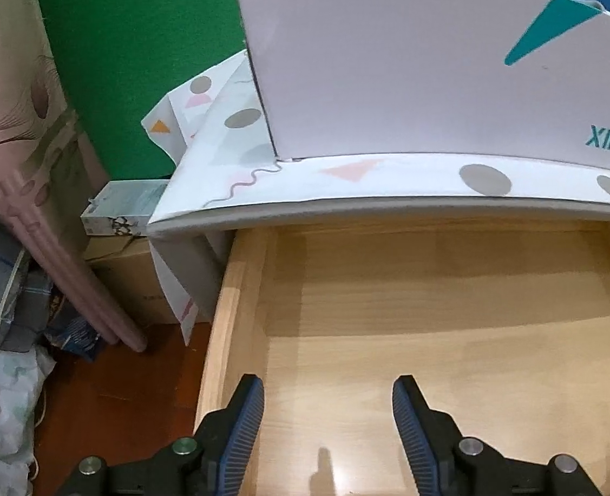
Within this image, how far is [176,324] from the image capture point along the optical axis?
71.7cm

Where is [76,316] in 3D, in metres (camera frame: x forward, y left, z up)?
(0.635, 0.540, -0.139)

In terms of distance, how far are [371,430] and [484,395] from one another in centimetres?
9.6

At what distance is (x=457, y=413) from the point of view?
0.212m

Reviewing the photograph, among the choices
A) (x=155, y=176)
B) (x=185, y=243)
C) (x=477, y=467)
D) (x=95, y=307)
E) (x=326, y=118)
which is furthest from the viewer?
(x=155, y=176)

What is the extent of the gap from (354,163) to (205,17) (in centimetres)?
46.0

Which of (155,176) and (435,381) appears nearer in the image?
(435,381)

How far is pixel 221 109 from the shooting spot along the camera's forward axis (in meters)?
0.292

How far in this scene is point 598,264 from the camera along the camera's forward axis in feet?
0.882

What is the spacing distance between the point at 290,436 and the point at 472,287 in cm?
20.9

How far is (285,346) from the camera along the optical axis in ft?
0.907

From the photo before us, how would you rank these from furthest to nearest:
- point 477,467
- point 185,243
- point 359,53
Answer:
point 185,243
point 359,53
point 477,467

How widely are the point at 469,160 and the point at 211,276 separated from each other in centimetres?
20.0

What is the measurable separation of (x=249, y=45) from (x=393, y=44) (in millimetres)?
75

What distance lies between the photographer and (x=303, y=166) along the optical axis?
0.662 feet

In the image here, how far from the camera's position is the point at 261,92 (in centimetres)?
17.6

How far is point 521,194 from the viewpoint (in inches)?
6.26

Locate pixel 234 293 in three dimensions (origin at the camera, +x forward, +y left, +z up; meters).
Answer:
(0.233, 0.051, -0.032)

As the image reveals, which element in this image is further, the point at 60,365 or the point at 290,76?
the point at 60,365

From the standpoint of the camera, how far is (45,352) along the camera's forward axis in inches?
24.69

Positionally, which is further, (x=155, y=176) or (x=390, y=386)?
(x=155, y=176)

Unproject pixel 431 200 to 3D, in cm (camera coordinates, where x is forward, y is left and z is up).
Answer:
(16.7, -6.6, 2.7)

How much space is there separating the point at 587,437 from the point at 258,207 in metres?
0.311
